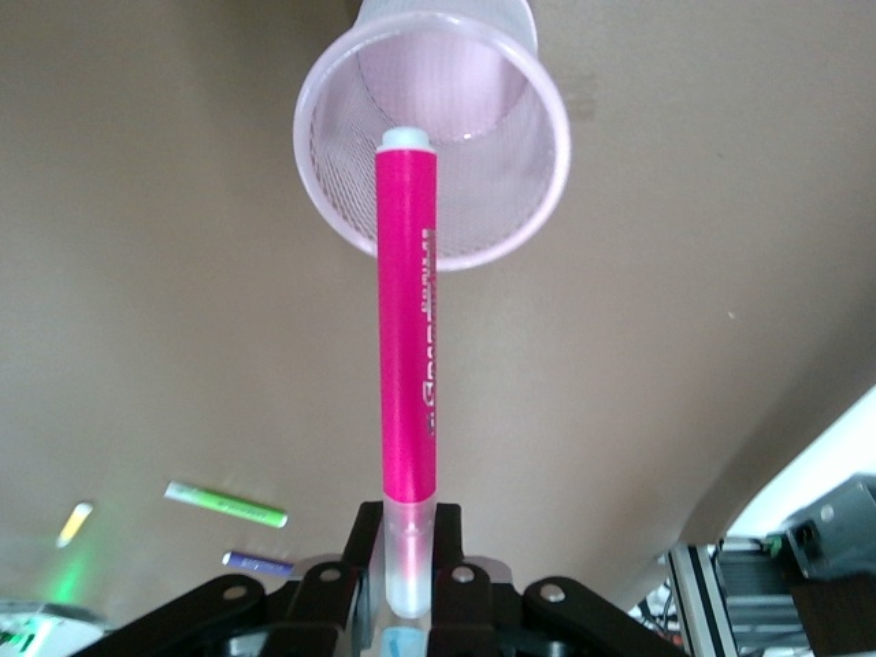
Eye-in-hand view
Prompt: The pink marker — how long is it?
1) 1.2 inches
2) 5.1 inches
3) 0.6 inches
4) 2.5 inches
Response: 2)

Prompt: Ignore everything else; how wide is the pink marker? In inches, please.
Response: 0.5 inches

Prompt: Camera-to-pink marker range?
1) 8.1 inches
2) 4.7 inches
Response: 2)

